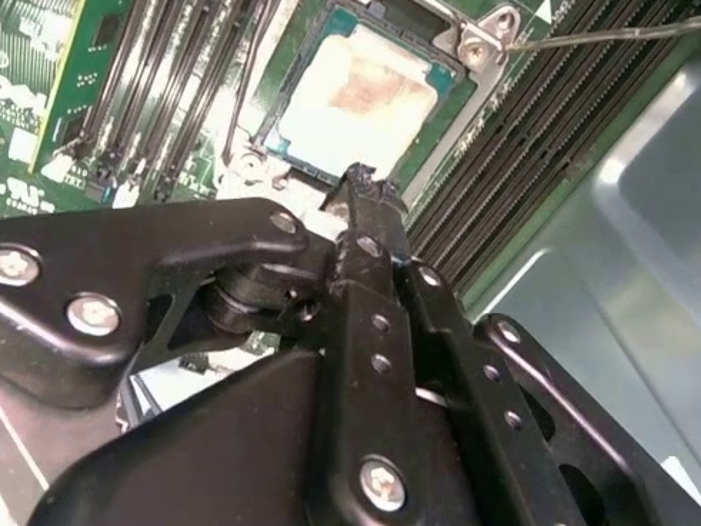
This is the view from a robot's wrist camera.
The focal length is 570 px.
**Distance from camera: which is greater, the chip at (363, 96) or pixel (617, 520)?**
the chip at (363, 96)

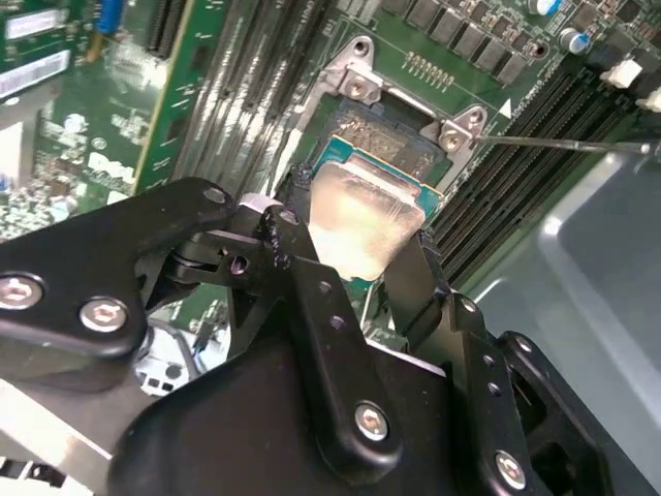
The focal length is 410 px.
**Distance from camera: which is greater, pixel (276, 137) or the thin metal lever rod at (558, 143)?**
pixel (276, 137)

